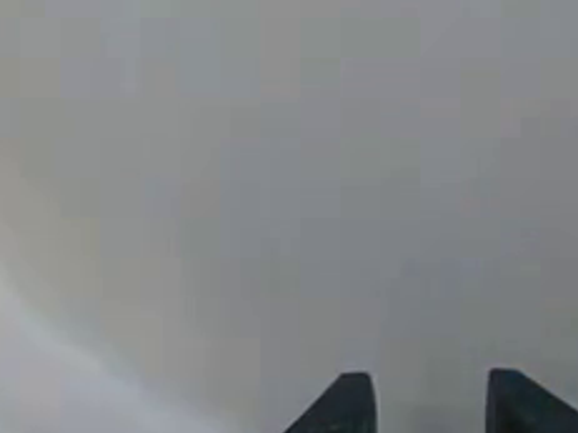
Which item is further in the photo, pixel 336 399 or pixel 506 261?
pixel 506 261

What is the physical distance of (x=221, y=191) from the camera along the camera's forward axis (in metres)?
0.132

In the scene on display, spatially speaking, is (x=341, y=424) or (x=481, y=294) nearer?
(x=341, y=424)

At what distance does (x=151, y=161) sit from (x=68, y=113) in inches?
0.60

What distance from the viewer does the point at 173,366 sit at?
135 millimetres

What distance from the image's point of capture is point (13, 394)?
12.8cm

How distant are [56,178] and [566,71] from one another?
0.269ft

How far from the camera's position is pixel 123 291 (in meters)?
0.137

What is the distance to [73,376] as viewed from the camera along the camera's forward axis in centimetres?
13.4

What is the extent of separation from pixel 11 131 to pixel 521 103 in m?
0.081

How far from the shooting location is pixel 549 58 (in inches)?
4.49

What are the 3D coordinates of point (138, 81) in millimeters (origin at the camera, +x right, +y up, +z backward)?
(-23, 21, -132)

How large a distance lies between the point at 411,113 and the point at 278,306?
0.122 feet

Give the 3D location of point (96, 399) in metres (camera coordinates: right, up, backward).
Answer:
(-0.031, -0.030, -0.132)

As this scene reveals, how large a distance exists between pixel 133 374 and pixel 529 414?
7.1 cm

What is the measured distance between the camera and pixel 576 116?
0.114 metres

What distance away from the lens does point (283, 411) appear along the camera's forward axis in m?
0.130

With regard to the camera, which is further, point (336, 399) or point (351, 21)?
point (351, 21)

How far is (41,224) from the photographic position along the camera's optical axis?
13.8 centimetres

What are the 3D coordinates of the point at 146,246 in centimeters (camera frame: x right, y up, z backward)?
(-2.3, -0.5, -13.6)

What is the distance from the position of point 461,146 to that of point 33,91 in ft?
0.225
